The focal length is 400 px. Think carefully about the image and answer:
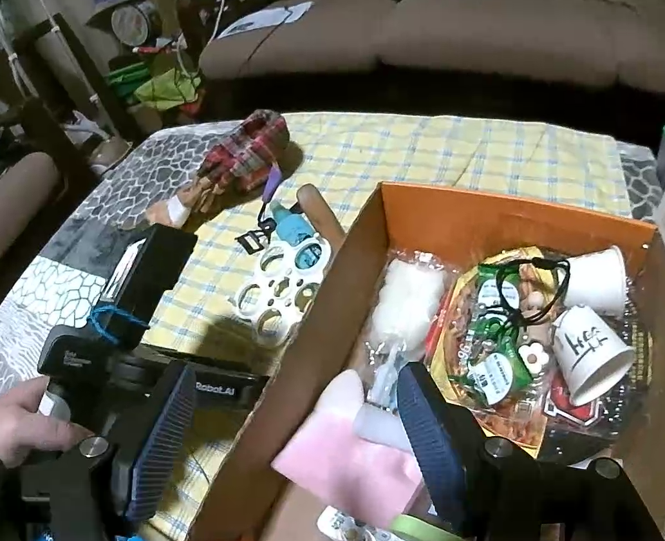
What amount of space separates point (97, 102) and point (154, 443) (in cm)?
163.5

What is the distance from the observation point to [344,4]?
3.692ft

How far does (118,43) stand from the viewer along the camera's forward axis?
1.595m

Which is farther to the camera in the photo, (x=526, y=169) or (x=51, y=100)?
(x=51, y=100)

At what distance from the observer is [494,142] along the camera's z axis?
46.4 cm

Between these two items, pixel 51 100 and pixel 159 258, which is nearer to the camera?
pixel 159 258

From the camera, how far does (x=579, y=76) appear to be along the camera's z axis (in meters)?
0.729

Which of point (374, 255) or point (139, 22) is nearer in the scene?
point (374, 255)

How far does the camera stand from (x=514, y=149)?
17.65 inches

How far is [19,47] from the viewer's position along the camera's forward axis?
931mm

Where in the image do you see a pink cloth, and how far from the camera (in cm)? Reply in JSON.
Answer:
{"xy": [349, 457], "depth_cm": 23.2}

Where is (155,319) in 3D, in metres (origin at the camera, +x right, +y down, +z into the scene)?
(-0.195, 0.055, 0.407)

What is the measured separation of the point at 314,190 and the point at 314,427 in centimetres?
27.9

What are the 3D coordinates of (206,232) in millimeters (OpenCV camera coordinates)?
(-158, -48, 482)

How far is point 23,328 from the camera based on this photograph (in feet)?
1.507

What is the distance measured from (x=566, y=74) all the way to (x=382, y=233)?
0.783m

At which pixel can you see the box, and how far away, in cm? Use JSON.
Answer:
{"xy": [490, 212], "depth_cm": 29.3}

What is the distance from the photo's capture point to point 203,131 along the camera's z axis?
2.242 feet

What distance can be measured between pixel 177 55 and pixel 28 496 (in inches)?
61.99
